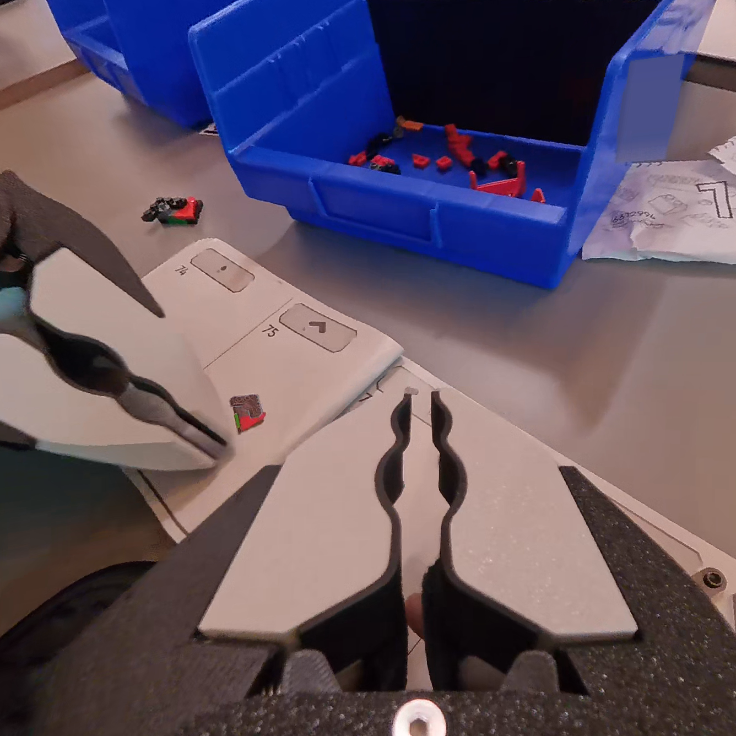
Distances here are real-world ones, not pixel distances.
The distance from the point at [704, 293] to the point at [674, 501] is 115 mm.
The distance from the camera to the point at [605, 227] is 244 mm.
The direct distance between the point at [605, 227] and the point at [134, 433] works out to 252 mm.
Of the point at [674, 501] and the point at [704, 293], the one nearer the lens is the point at [674, 501].
